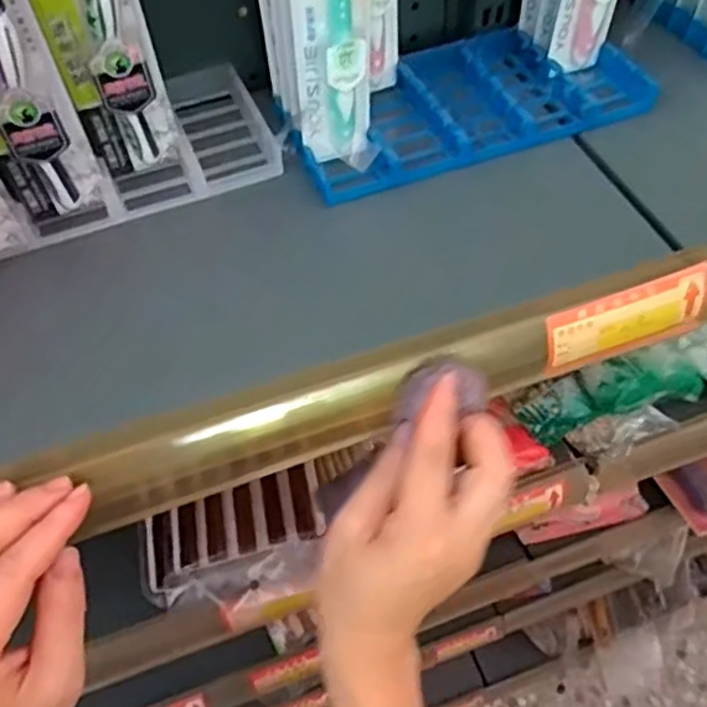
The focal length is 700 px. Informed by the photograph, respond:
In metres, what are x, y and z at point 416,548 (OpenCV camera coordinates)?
(0.029, 0.089, 0.322)

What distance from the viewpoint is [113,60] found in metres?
0.375

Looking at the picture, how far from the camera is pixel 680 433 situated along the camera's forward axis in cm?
59.6

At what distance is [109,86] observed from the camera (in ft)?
1.264

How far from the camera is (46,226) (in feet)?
1.419

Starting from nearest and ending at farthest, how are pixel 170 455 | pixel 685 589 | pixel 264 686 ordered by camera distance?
pixel 170 455 < pixel 264 686 < pixel 685 589

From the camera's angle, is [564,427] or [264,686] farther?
[264,686]

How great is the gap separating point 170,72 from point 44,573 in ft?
1.143

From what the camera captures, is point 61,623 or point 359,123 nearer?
point 61,623

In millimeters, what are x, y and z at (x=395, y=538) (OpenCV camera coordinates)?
(19, 86, 327)

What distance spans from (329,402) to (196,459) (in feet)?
0.231

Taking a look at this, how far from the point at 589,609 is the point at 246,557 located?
87.4cm

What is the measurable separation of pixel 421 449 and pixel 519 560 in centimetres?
51.5

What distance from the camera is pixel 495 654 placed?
1212 millimetres

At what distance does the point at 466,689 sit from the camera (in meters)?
1.214

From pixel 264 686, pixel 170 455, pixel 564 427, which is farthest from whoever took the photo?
pixel 264 686

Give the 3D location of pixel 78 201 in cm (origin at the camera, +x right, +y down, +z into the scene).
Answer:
(-16.7, -9.2, 42.9)

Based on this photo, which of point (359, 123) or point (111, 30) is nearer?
point (111, 30)

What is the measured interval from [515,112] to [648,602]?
3.600 ft

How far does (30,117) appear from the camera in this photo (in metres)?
0.359

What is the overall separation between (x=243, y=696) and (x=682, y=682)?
1.004 m

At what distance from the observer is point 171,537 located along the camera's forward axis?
21.34 inches

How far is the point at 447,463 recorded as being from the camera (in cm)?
33.7
